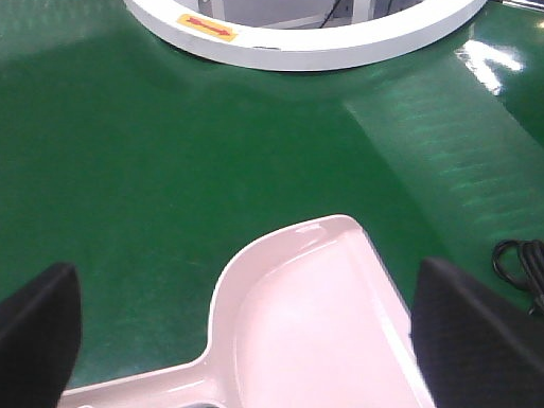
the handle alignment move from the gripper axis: Left by 83 mm and down by 195 mm.
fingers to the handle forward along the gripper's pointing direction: 157 mm.
